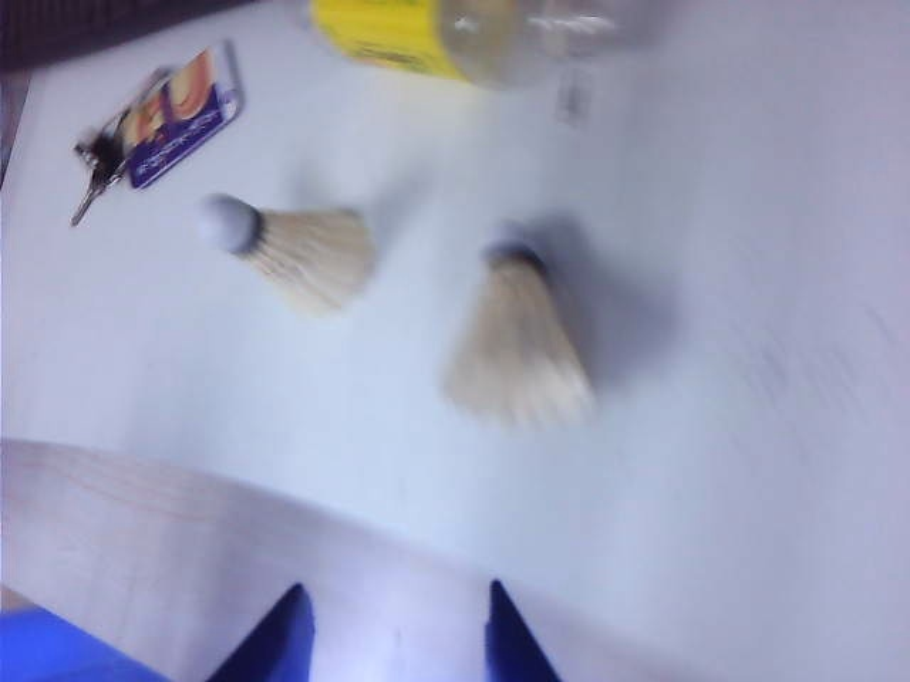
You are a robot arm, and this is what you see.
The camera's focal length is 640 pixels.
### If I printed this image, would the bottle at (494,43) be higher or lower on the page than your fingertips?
higher

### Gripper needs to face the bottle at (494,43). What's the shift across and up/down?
0.7in to the right; 1.6in up

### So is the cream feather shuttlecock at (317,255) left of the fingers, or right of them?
left

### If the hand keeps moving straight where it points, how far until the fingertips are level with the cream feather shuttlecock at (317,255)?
9.4in

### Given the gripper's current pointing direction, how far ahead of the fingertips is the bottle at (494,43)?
11.1in

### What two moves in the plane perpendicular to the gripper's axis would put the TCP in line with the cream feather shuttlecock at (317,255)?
2.7in to the left; 2.1in down

